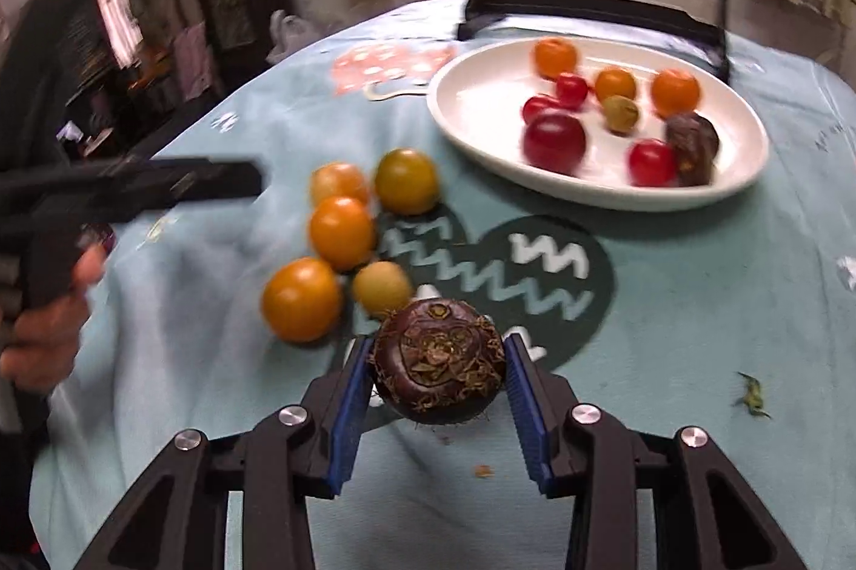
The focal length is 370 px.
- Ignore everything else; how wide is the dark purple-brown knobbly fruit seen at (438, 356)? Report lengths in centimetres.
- around 4.0cm
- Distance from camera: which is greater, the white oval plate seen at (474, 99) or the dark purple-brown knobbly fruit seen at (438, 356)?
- the white oval plate
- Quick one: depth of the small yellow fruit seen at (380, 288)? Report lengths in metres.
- around 0.164m
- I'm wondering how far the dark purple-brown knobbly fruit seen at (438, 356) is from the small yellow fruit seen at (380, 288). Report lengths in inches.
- around 2.6in
